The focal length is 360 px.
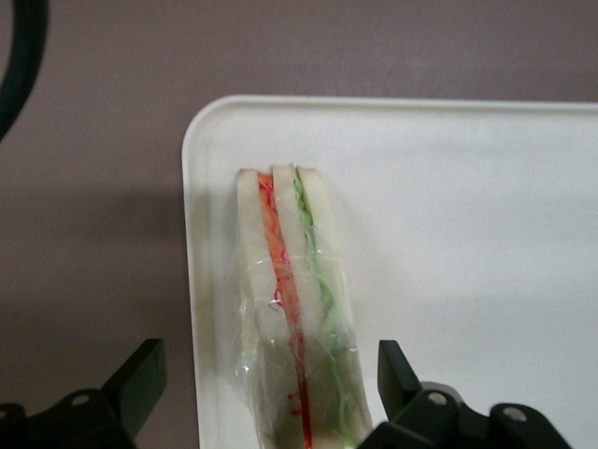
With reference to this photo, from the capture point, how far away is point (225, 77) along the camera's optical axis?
8.15 inches

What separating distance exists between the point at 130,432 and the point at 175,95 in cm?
17.1

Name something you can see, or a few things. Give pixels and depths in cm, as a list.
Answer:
- wrapped sandwich [296, 309]: 16.3 cm
- cream tray [466, 244]: 23.3 cm

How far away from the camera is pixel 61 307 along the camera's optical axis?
23.6 cm

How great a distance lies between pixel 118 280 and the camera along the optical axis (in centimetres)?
23.3

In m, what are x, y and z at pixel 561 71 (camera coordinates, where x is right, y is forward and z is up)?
(0.152, 0.211, 0.093)

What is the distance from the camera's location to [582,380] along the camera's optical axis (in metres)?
0.26

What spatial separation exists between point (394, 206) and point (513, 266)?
9.1 cm

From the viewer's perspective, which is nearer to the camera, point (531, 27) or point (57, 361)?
point (531, 27)

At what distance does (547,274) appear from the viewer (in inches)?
9.43

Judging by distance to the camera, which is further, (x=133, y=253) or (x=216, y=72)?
(x=133, y=253)

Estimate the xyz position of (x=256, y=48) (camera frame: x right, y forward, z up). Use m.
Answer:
(-0.025, 0.204, 0.102)

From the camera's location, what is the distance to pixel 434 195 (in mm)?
225

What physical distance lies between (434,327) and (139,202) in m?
0.21

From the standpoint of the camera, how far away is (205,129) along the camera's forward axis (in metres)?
0.21

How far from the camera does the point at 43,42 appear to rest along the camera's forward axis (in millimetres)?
201

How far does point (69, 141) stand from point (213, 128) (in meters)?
0.09

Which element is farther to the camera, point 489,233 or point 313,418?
point 489,233
